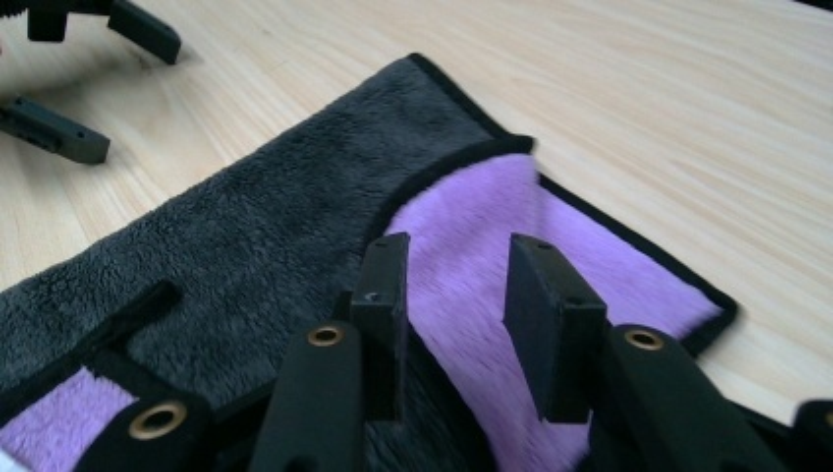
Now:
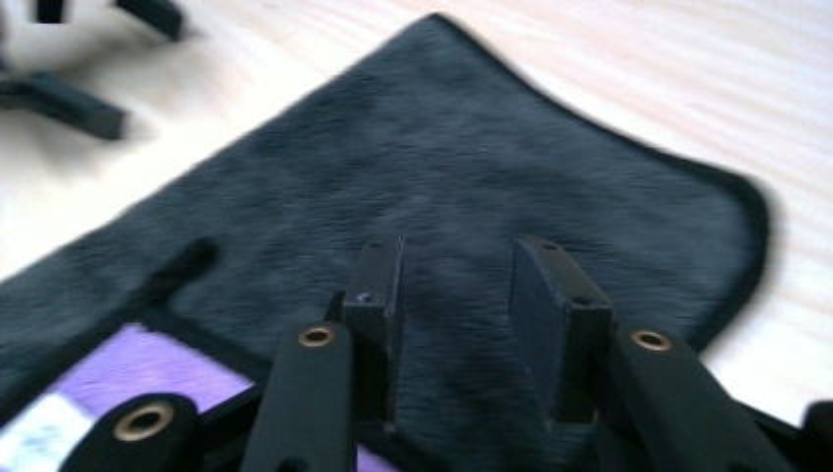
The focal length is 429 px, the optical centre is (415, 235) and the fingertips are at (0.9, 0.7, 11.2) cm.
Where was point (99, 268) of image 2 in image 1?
[62, 304]
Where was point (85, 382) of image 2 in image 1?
[29, 430]
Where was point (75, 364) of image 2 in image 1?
[24, 406]
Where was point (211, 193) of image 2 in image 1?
[181, 231]
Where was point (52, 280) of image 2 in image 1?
[15, 314]
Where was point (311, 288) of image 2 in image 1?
[271, 337]
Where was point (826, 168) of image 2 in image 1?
[801, 235]
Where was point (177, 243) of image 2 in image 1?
[141, 282]
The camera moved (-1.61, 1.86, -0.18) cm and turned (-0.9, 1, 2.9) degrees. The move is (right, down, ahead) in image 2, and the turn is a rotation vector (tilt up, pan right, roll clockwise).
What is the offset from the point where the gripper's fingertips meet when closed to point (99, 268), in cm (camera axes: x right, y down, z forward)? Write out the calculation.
In image 1: (62, 304)
Lens distortion: small
Corrected for the turn = (62, 304) rotated by (0.9, -1, -2.9) degrees = (54, 316)
Disparity in y = 316 - 268 = 48 px
Pixels from centre = 316 - 235 = 81 px
Depth = (focal length * move down - pixels from centre * move ahead) / disparity = (429 * 1.86 - 81 * (-0.18)) / 48 = (797.94 - (-14.58)) / 48 = 812.52 / 48 = 16.9 cm
Right of the camera ~ -12.6 cm
Down from the camera ~ 1.3 cm
Offset = (right, down, depth) - fingertips = (-12.6, 1.3, 16.9) - (0.9, 0.7, 11.2) = (-13.5, 0.6, 5.7) cm
Between the fingers? no
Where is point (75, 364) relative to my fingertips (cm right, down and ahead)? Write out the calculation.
In image 1: (24, 406)
Lens distortion: small
Corrected for the turn = (24, 406) rotated by (0.9, -1, -2.9) degrees = (22, 421)
Disparity in y = 421 - 364 = 57 px
Pixels from centre = 421 - 235 = 186 px
Depth = (focal length * move down - pixels from centre * move ahead) / disparity = (429 * 1.86 - 186 * (-0.18)) / 57 = (797.94 - (-33.48)) / 57 = 831.42 / 57 = 14.6 cm
Right of the camera ~ -11.7 cm
Down from the camera ~ 4.5 cm
Offset = (right, down, depth) - fingertips = (-11.7, 4.5, 14.6) - (0.9, 0.7, 11.2) = (-12.6, 3.8, 3.4) cm
Between the fingers? no
